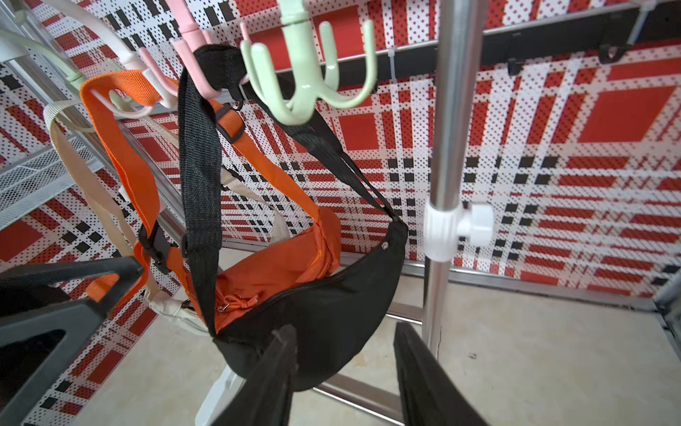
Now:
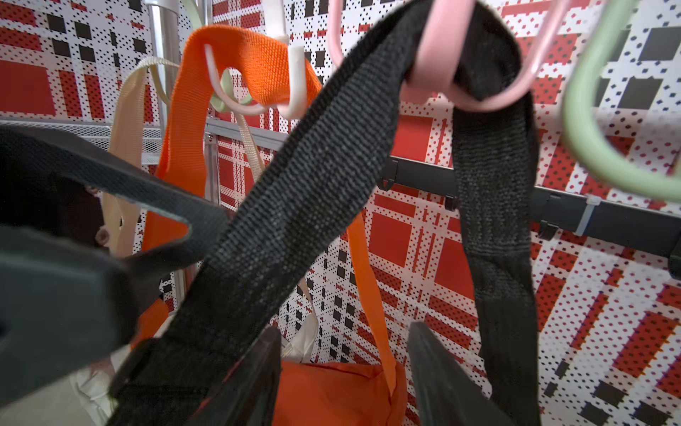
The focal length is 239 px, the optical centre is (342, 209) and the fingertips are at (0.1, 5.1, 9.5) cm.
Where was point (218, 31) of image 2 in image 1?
[95, 80]
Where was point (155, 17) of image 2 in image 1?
[15, 66]
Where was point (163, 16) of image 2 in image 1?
[20, 61]
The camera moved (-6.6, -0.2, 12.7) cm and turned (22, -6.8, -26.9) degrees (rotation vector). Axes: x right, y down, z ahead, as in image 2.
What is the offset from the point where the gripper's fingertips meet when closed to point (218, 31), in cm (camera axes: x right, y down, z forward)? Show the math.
Same point in image 1: (95, 80)
Lens distortion: small
With the camera's turn undone = (95, 80) rotated by (-22, 6.8, 26.9) degrees = (224, 120)
Parallax in y = 120 - 31 = 89 px
Pixels from centre = 120 - 209 = -89 px
Depth = (focal length × move down - pixels from centre × move ahead) / parallax = (239 × (-0.2) - (-89) × 12.7) / 89 = (-47.8 - (-1130.3)) / 89 = 1082.5 / 89 = 12.2 cm
Right of the camera ≈ -6.4 cm
Down from the camera ≈ -8.5 cm
From the fingertips = (right, down, depth) - fingertips = (-6.4, -8.5, 12.2) - (0.1, 5.1, 9.5) = (-6.5, -13.6, 2.7) cm
Would closing now pinch that exact spot? no
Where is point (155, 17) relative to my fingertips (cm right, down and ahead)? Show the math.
Same point in image 1: (15, 66)
Lens distortion: small
With the camera's turn undone = (15, 66) rotated by (-22, 6.8, 26.9) degrees = (185, 93)
Parallax in y = 93 - 17 = 76 px
Pixels from centre = 93 - 209 = -116 px
Depth = (focal length × move down - pixels from centre × move ahead) / parallax = (239 × (-0.2) - (-116) × 12.7) / 76 = (-47.8 - (-1473.2)) / 76 = 1425.4 / 76 = 18.8 cm
Right of the camera ≈ -14.9 cm
Down from the camera ≈ -14.1 cm
From the fingertips = (right, down, depth) - fingertips = (-14.9, -14.1, 18.8) - (0.1, 5.1, 9.5) = (-15.0, -19.2, 9.3) cm
Would closing now pinch that exact spot? no
